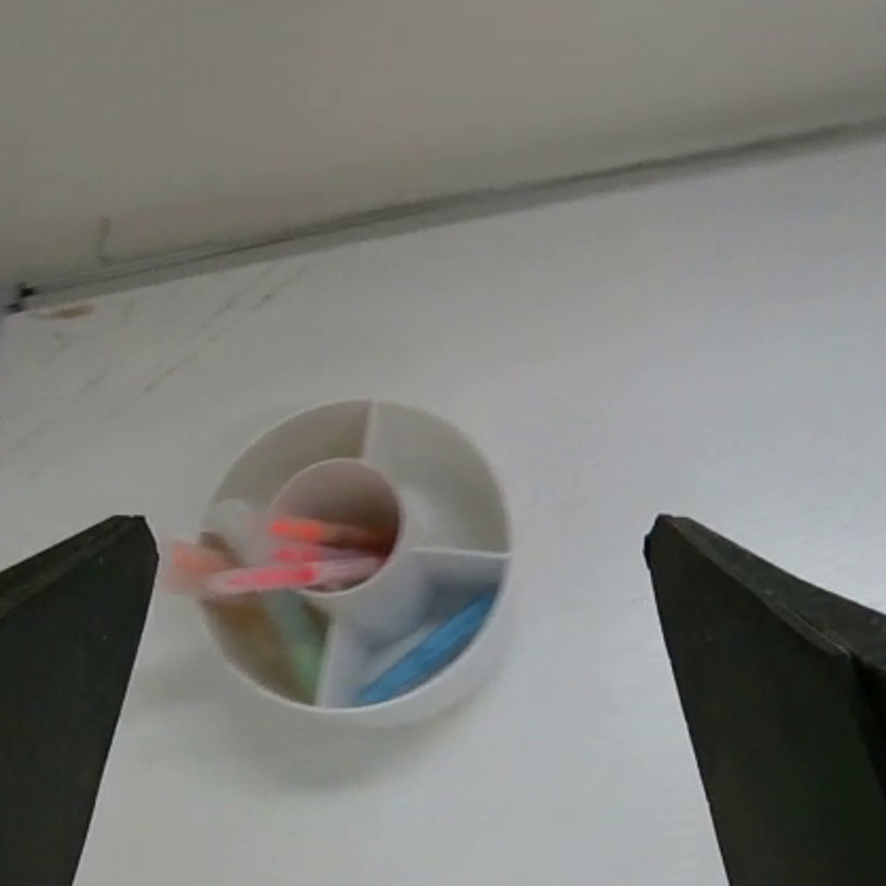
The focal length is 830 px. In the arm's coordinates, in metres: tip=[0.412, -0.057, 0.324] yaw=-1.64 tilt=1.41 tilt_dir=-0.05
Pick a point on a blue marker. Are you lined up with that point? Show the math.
Blue marker: at (456, 632)
Spot straight below the gripper: (487, 773)
Offset right in the image ≈ -0.009 m
Offset up in the image ≈ 0.054 m
Image right, in the arm's axes = (cos(yaw), sin(yaw)) = (cos(-1.64), sin(-1.64)) = (-0.069, -0.998)
Image up, in the arm's axes = (-sin(yaw), cos(yaw)) = (0.998, -0.069)
Move = offset right * image right + offset up * image up = -0.009 * (-0.069, -0.998) + 0.054 * (0.998, -0.069) = (0.055, 0.005) m
Goal = tip + move = (0.412, -0.057) + (0.055, 0.005) = (0.467, -0.052) m
Length of the move = sqrt(0.055^2 + 0.005^2) = 0.055 m
Lined up (within 0.02 m)? 0.055 >= 0.02, so no
